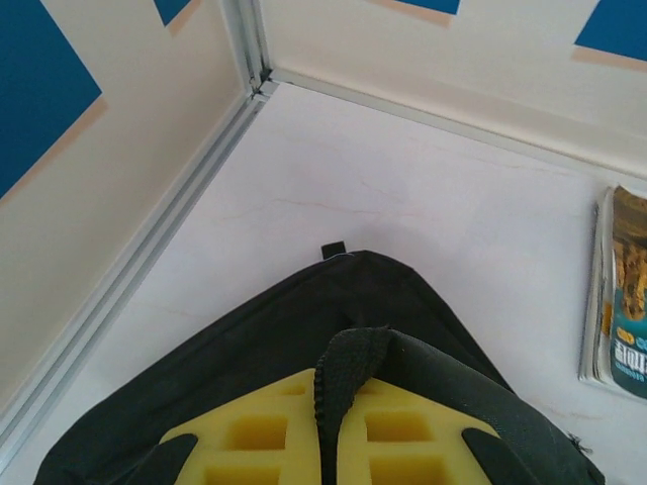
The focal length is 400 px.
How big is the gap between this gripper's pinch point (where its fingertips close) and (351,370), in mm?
18

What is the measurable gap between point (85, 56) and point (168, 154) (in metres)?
0.16

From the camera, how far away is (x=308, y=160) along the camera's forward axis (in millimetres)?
508

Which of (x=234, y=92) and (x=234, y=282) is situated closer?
(x=234, y=282)

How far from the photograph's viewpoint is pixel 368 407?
0.07m

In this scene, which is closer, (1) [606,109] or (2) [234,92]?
(1) [606,109]

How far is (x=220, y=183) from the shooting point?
1.629 feet

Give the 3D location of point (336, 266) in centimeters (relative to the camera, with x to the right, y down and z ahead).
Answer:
(1.2, 2.8, 41.9)

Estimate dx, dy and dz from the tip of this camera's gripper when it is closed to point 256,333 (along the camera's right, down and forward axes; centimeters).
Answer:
(-6.9, 5.8, 30.0)

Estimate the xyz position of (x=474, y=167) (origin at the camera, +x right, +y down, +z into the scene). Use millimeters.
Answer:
(188, -91, 495)

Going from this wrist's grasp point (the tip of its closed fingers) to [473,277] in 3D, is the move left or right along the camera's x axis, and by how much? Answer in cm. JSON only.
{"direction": "right", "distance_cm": 15.9}

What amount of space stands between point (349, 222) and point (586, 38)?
12.00 inches

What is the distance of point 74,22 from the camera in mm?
337

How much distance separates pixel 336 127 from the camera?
1.747 ft

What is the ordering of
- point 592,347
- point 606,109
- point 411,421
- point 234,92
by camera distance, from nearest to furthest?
point 411,421 → point 592,347 → point 606,109 → point 234,92

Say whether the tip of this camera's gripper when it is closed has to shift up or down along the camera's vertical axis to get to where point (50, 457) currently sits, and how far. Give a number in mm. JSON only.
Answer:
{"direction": "down", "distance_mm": 141}

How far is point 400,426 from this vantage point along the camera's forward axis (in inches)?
2.84

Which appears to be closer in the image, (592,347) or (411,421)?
(411,421)

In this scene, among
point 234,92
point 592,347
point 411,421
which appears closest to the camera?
point 411,421

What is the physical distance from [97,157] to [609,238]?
54.5 centimetres

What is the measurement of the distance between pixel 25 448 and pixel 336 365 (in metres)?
0.44

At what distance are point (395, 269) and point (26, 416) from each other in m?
0.39

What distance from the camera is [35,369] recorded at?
0.41 m

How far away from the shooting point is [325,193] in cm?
48.3

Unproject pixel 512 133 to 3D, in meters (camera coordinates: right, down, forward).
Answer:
(0.244, -0.139, 0.515)

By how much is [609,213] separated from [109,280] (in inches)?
22.19

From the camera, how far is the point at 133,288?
0.44 m
